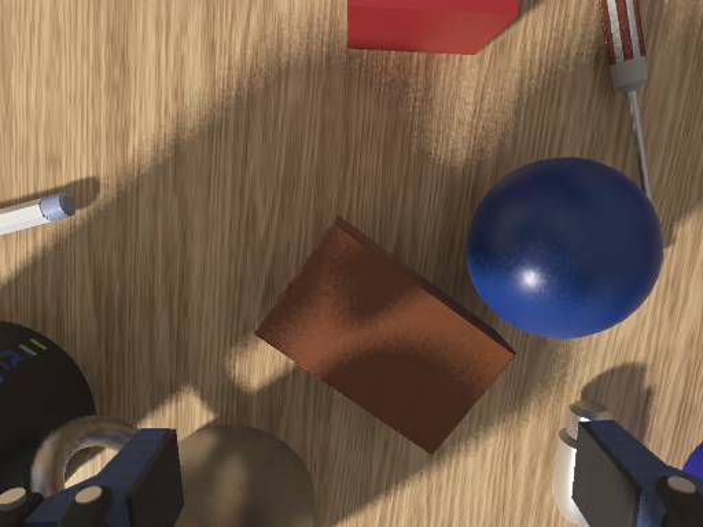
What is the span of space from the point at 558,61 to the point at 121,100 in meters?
0.15

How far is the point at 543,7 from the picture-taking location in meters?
0.17

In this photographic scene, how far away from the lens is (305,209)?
18.1 cm

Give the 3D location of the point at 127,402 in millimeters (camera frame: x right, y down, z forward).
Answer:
(-89, 55, 195)

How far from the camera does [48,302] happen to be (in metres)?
0.19

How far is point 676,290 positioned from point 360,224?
12.3cm

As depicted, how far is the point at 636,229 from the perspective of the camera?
12.9cm

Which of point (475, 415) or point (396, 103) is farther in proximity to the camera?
point (475, 415)

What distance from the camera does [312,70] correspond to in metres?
0.17

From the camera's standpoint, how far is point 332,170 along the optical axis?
179mm

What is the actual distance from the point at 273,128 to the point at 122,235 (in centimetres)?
6.9

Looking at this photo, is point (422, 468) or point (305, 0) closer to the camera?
point (305, 0)

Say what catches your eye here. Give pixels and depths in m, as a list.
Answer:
- block [385,336]: 0.162 m
- ball [565,247]: 0.128 m
- screwdriver [628,67]: 0.163 m

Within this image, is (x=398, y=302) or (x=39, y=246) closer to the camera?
(x=398, y=302)

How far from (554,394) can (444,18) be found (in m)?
0.14

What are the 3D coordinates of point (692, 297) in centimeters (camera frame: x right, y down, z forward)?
(13.1, 1.3, 18.7)

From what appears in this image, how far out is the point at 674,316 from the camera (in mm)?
189

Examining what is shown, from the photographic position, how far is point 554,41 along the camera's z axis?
0.561 ft
